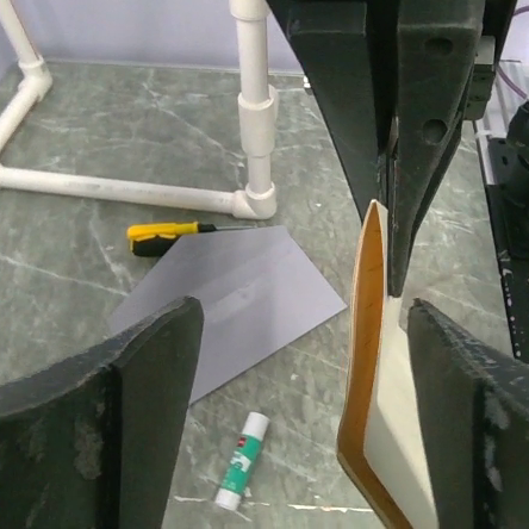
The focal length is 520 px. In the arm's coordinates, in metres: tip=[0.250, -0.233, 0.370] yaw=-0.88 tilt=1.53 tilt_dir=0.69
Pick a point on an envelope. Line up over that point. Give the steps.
Envelope: at (225, 309)
Where the gripper would land: (317, 520)
Error right in the picture ≈ -0.101 m
Error up in the picture ≈ 0.200 m
Picture right, in the arm's axes = (cos(yaw), sin(yaw)) = (cos(-0.88), sin(-0.88)) = (0.637, -0.771)
Picture up, in the arm's axes = (-sin(yaw), cos(yaw)) = (0.771, 0.637)
Move = error right × picture right + error up × picture up = -0.101 × (0.637, -0.771) + 0.200 × (0.771, 0.637) = (0.090, 0.205) m
Target = tip + move = (0.250, -0.233) + (0.090, 0.205) = (0.340, -0.028) m
Length of the move = √(0.090² + 0.205²) = 0.224 m
Lined up before moving (within 0.02 m)? 0.224 ≥ 0.02, so no
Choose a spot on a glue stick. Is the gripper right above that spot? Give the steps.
Glue stick: at (241, 460)
Where the gripper would land: (317, 520)
Error right in the picture ≈ -0.066 m
Error up in the picture ≈ 0.043 m
Picture right, in the arm's axes = (cos(yaw), sin(yaw)) = (cos(-0.88), sin(-0.88)) = (0.637, -0.771)
Picture up, in the arm's axes = (-sin(yaw), cos(yaw)) = (0.771, 0.637)
Move = error right × picture right + error up × picture up = -0.066 × (0.637, -0.771) + 0.043 × (0.771, 0.637) = (-0.009, 0.078) m
Target = tip + move = (0.250, -0.233) + (-0.009, 0.078) = (0.241, -0.155) m
Length of the move = √((-0.009)² + 0.078²) = 0.079 m
Lined up (within 0.02 m)? 0.079 ≥ 0.02, so no
